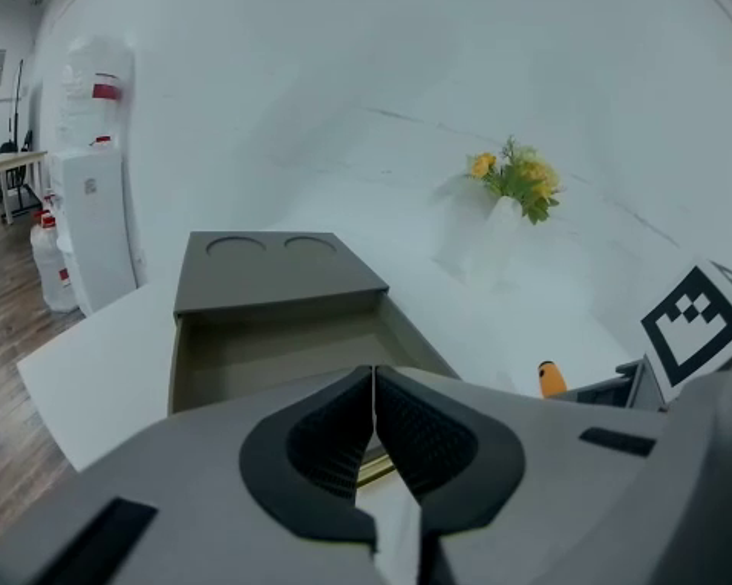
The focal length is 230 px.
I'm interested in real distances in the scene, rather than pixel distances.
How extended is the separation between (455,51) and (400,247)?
0.478 meters

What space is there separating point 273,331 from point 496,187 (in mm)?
450

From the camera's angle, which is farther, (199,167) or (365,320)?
(199,167)

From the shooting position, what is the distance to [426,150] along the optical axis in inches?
17.30

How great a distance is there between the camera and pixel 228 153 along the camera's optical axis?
1.772ft

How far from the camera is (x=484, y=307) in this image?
41.2 cm

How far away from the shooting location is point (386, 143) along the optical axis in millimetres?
450

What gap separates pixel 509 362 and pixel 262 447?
0.335 meters

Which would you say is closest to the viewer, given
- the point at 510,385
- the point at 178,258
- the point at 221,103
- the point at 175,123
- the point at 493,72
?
the point at 510,385

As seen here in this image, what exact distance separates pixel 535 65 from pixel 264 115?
670 mm

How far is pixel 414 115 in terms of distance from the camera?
0.407m

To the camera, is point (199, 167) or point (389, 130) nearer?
point (389, 130)

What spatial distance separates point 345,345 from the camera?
25.7 centimetres

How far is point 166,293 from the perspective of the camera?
0.239 m

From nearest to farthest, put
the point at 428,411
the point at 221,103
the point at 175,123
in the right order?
the point at 428,411, the point at 221,103, the point at 175,123

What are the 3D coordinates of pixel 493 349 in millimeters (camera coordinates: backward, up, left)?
(-312, -88, -184)

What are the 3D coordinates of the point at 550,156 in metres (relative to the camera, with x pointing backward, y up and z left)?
(-0.375, 0.289, -0.415)

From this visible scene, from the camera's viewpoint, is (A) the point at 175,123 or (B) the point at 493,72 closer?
(B) the point at 493,72

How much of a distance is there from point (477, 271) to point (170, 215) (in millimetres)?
1038

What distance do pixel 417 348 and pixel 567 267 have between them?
1.741ft

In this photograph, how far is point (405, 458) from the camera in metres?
0.092

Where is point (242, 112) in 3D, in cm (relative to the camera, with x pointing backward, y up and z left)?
(-47.3, 47.8, 34.5)

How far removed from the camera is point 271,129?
484 mm
